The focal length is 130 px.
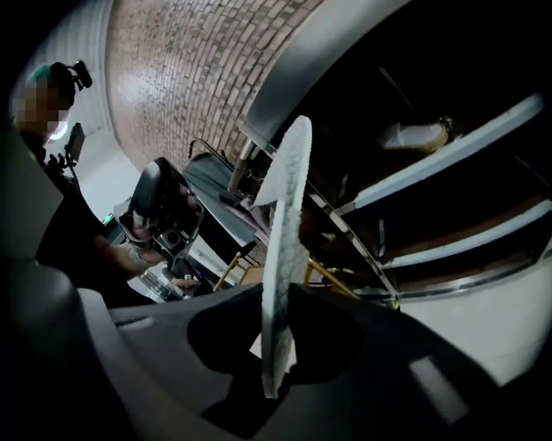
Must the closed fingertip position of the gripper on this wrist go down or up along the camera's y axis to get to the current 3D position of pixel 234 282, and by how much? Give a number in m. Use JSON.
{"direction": "down", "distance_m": 1.151}

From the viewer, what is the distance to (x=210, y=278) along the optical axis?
262.2 centimetres

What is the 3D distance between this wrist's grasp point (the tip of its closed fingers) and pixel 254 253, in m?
2.03

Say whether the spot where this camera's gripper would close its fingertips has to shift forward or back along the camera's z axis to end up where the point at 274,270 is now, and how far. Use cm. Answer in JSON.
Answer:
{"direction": "back", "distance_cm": 2.1}

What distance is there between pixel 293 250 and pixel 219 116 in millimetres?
1014

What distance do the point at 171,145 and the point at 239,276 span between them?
2091 millimetres

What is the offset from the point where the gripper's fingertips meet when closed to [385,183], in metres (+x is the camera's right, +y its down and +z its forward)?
(0.232, -0.131, 0.113)

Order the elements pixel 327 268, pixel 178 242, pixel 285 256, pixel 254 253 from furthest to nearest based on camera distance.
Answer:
pixel 254 253 > pixel 327 268 > pixel 178 242 > pixel 285 256

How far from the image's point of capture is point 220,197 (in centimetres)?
62.1

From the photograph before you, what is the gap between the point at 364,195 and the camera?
0.26m

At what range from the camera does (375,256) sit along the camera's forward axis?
1.360ft

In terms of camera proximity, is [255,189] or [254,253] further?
[254,253]

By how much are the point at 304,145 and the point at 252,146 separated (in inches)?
8.89

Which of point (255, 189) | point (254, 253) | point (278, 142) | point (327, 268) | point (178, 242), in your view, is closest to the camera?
point (178, 242)

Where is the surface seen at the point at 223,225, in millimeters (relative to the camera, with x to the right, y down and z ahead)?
(-275, 25, 641)

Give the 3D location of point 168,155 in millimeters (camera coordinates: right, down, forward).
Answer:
(-1336, -801, 1228)

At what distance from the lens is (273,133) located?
0.23m

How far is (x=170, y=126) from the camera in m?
0.89

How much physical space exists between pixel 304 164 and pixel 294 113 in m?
0.16

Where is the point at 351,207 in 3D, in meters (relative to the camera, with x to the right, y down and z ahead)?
(0.179, -0.032, 0.289)

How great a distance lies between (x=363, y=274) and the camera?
445mm

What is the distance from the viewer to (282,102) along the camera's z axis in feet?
0.59

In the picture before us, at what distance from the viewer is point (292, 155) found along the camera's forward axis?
11.5 centimetres

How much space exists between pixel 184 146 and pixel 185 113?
1.184 feet

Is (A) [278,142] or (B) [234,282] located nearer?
(A) [278,142]

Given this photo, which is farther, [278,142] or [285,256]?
[278,142]

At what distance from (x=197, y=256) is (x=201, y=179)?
2.34 m
